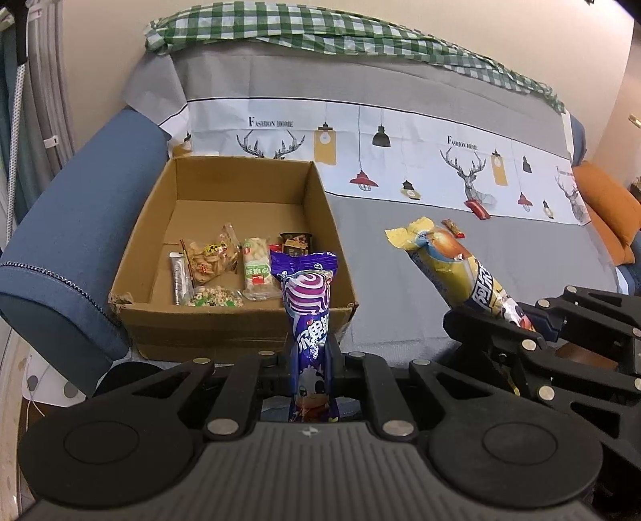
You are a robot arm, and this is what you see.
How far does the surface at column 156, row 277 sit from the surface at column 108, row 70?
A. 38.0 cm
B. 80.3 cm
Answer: B. 80.3 cm
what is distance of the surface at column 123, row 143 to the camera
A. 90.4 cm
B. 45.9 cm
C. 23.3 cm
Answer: B. 45.9 cm
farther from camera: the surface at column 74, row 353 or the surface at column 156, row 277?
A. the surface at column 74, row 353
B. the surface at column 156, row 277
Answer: B. the surface at column 156, row 277
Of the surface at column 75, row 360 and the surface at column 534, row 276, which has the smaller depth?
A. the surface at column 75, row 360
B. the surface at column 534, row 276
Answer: A. the surface at column 75, row 360
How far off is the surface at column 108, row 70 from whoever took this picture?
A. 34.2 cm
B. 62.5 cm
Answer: B. 62.5 cm
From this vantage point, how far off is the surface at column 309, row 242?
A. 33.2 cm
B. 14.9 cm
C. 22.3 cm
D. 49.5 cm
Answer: D. 49.5 cm
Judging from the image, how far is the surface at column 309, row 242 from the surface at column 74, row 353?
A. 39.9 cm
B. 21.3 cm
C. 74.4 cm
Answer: A. 39.9 cm
